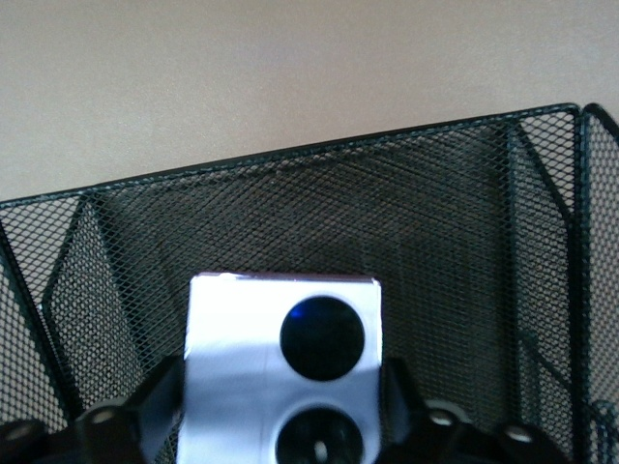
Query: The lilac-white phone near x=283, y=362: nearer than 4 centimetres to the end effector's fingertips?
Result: Yes
